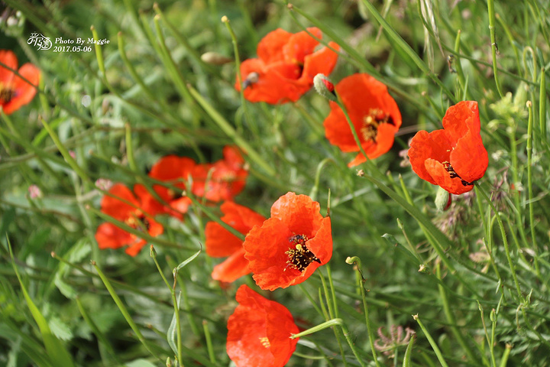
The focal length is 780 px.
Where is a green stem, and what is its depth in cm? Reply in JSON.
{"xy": [238, 68], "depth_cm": 55.2}
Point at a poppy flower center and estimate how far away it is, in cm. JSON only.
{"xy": [299, 253], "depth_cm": 51.3}
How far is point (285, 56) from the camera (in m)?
0.604
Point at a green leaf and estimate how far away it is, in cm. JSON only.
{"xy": [173, 329], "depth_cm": 47.4}
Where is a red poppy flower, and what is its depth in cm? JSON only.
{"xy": [285, 66], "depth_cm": 58.8}
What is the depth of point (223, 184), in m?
0.699
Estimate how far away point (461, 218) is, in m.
0.529
